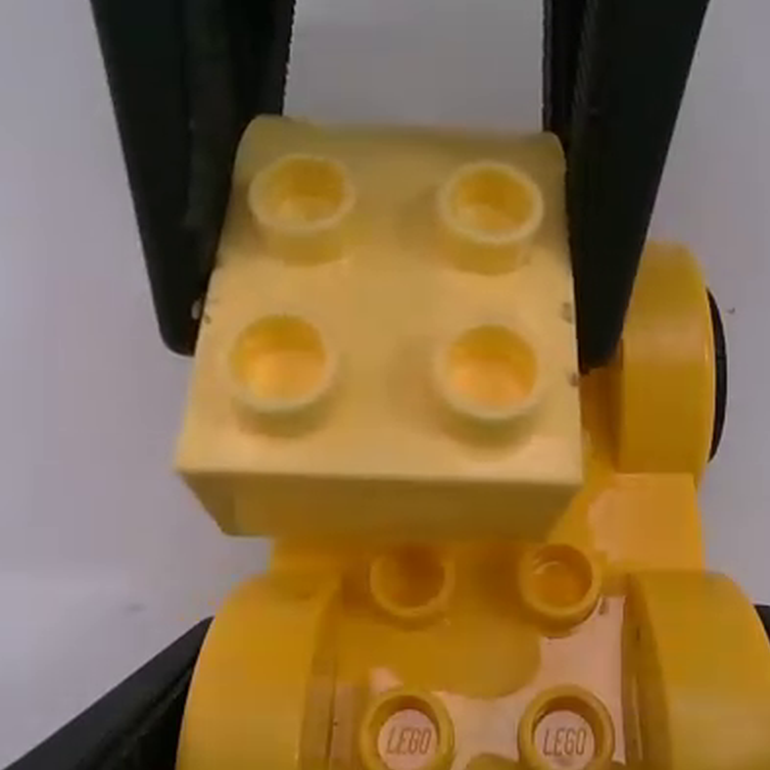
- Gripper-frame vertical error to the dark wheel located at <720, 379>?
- 2.8cm up
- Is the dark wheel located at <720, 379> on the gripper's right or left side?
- Right
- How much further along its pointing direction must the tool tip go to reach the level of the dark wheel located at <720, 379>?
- 2.2cm
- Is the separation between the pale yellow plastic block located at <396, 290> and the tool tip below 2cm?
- No
